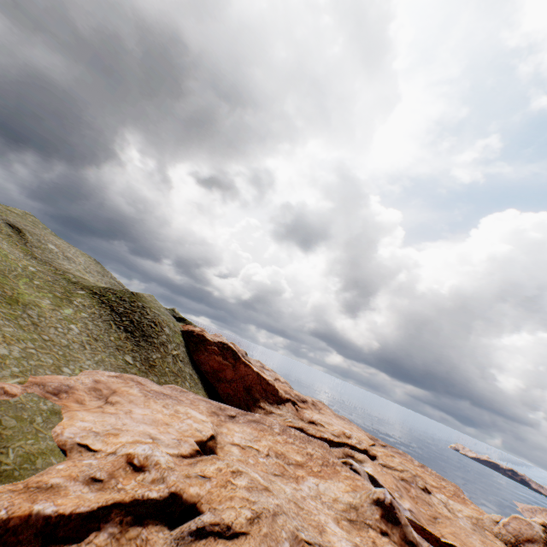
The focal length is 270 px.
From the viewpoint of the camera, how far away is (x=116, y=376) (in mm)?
29188

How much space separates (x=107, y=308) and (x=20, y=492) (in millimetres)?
31765

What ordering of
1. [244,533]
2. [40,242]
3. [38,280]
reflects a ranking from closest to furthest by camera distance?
1. [244,533]
2. [38,280]
3. [40,242]

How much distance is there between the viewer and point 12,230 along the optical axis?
55562mm

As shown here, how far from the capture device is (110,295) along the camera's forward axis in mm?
45719

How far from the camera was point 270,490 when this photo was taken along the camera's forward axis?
1988cm

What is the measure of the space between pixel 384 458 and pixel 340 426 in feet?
40.5

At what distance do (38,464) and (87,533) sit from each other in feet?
18.9

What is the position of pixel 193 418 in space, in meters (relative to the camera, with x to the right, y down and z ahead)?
(-8.40, 15.23, 28.75)

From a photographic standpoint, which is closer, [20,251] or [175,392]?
[175,392]

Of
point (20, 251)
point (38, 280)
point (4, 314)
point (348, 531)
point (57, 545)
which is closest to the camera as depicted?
point (57, 545)

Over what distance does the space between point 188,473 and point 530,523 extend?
6082 cm

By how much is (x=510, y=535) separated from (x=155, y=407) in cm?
6085

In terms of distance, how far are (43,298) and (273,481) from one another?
34.6 metres

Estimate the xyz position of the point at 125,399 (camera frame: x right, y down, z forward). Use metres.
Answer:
(-14.41, 12.25, 26.58)

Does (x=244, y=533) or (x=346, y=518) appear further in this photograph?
(x=346, y=518)

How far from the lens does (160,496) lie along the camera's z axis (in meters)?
16.1

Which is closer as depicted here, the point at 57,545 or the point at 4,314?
the point at 57,545

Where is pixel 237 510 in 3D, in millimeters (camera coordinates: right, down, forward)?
(-2210, 14431, 16641)

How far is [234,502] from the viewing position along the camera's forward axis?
1716 centimetres

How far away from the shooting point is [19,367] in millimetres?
22125

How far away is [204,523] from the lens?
15508 millimetres

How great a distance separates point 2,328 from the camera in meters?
25.0
